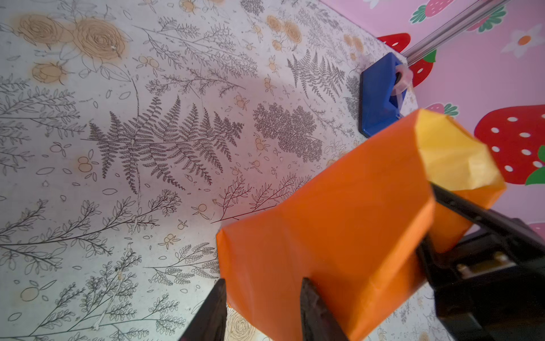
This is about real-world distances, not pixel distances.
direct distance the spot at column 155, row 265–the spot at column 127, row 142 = 11.2 centimeters
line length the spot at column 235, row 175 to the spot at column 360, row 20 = 54.8 centimeters
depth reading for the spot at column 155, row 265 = 17.5 centimeters
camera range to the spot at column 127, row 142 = 18.3 centimeters
